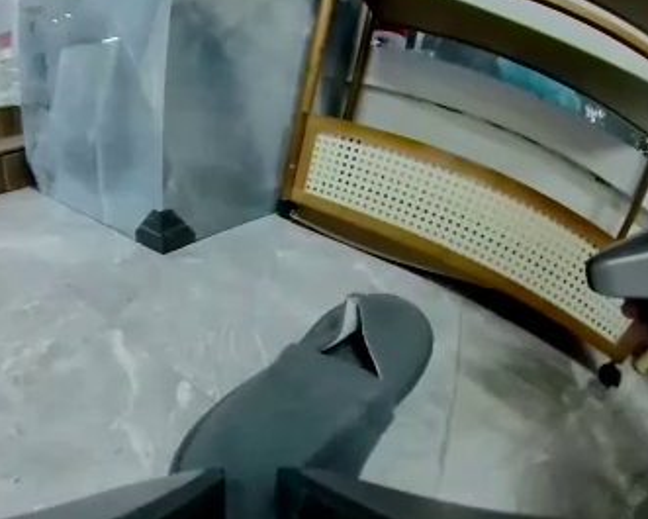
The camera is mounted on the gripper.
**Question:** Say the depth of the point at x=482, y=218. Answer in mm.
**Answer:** 440 mm

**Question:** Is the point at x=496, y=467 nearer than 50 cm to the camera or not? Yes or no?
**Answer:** yes

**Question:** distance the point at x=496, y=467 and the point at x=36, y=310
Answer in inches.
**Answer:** 18.2 in

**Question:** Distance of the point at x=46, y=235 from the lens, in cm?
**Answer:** 32.5 cm

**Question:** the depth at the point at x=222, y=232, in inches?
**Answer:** 18.2 in

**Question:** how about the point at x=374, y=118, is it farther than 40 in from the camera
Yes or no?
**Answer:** no

